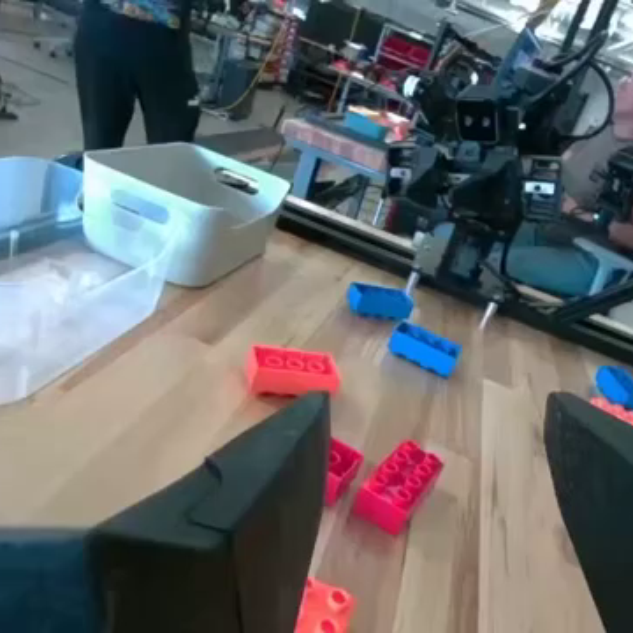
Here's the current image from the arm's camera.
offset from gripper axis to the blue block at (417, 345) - 0.8 centimeters to the right; 14.7 centimeters down
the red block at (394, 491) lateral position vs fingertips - 1.2 centimeters to the left
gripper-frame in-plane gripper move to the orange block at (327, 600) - 4.0 centimeters to the left; 14.5 centimeters down
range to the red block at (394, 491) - 33.3 centimeters
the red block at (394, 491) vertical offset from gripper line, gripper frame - 15.1 centimeters down
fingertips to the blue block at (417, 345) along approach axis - 39.6 centimeters
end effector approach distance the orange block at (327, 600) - 9.6 centimeters
